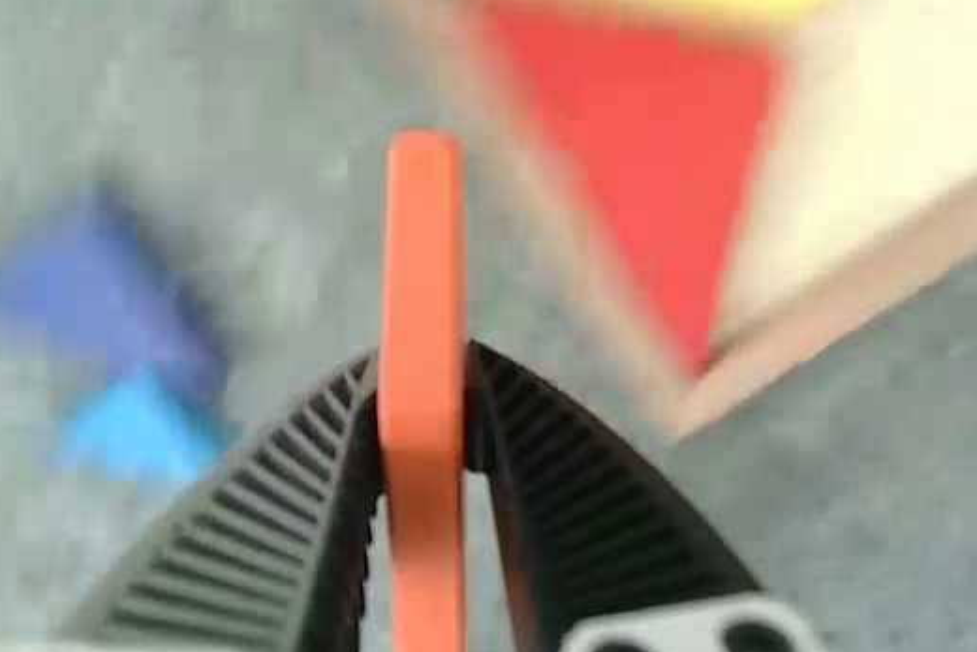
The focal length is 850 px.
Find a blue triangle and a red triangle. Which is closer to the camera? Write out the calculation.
Blue triangle: at (136, 434), depth ≈ 18.7 cm
Red triangle: at (651, 106), depth ≈ 15.9 cm
Comparison: 15.9 < 18.7
Answer: red triangle
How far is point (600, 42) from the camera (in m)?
0.156
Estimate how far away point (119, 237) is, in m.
0.170
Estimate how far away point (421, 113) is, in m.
0.166
